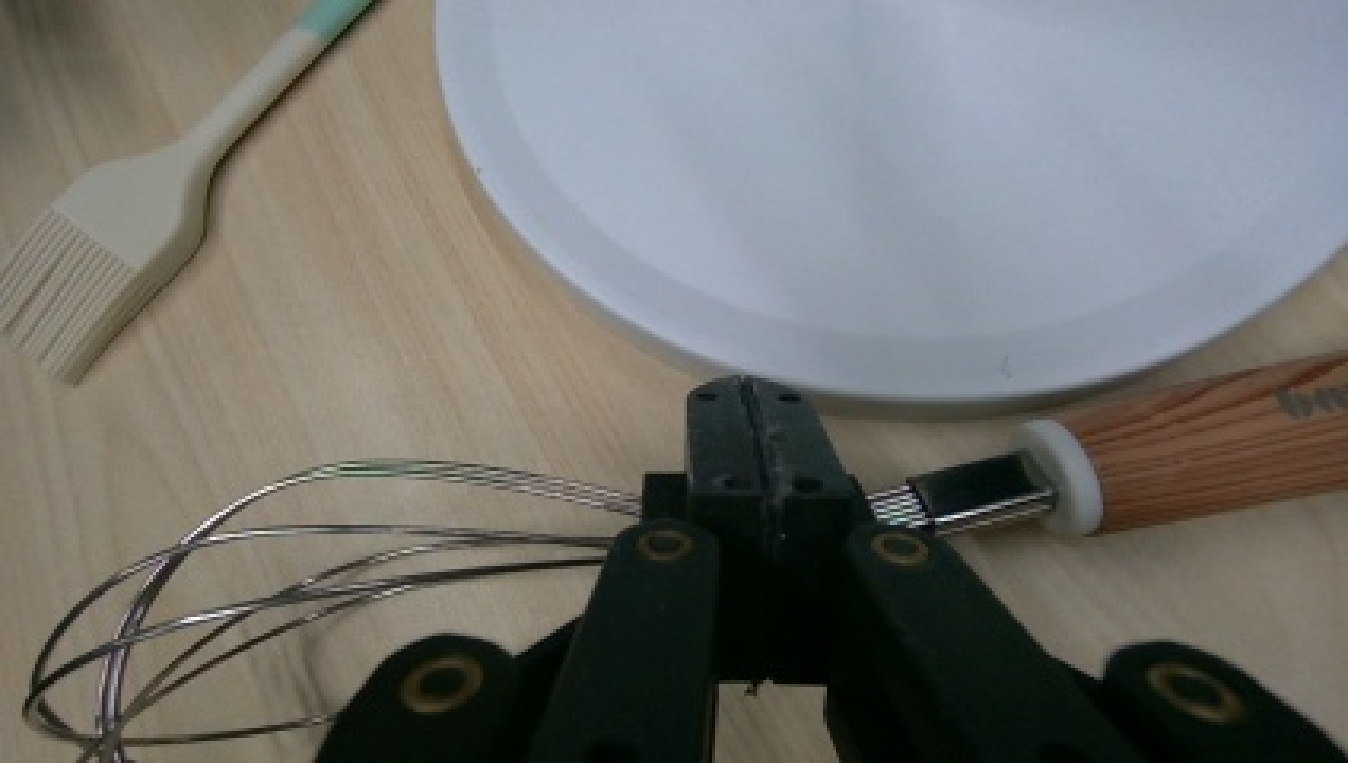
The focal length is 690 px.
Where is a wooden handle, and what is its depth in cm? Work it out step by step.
Location: (1209, 456)
Opposite edges: (1202, 382), (1227, 510)
Size in the image = sqrt((1227 - 1202)^2 + (510 - 382)^2) = 130 px
Real size: about 2.0 cm
Distance from the camera = focal length * real size / size in the image = 690 * 2.0 / 130 = 10.6 cm
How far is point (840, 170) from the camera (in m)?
0.137
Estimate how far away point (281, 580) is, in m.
0.134
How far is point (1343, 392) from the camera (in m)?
0.104
